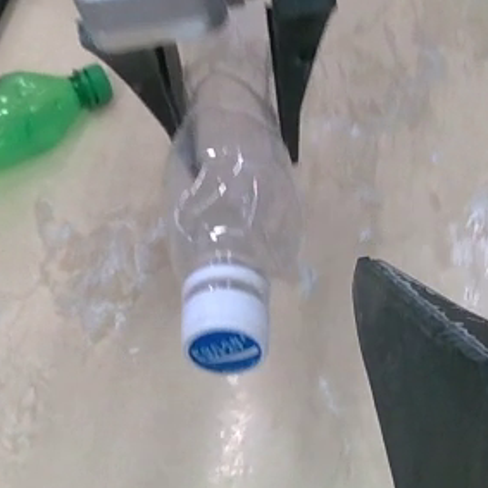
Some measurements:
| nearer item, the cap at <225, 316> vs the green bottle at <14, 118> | the cap |
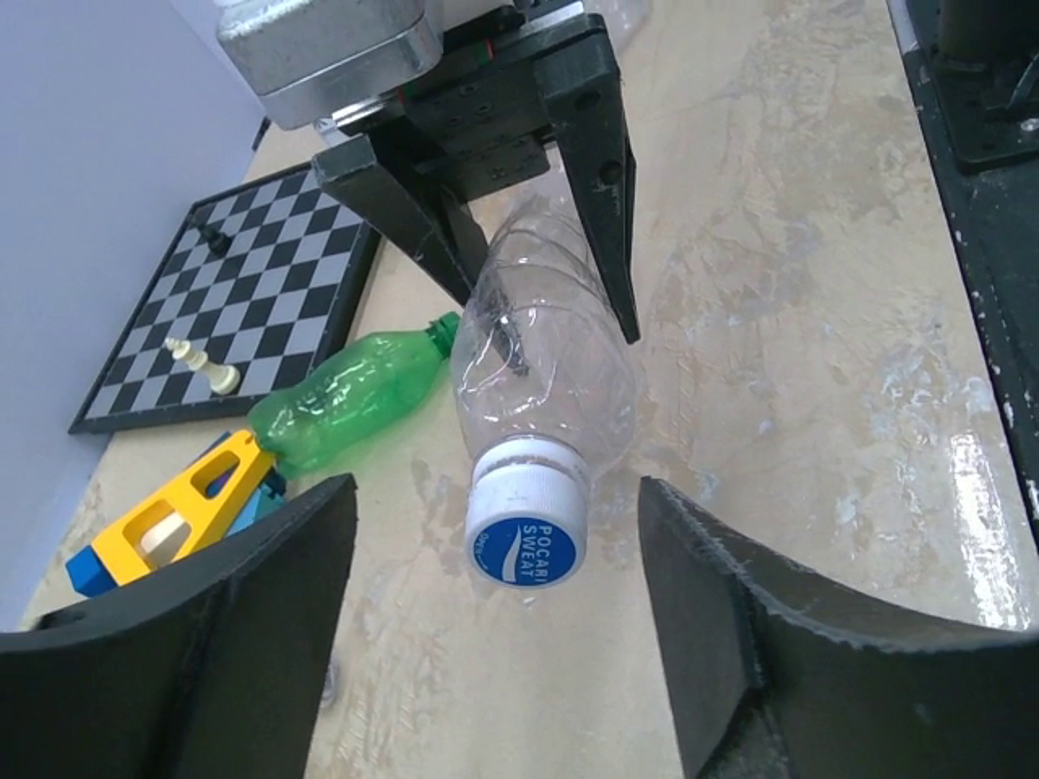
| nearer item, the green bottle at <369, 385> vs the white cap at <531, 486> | the white cap |
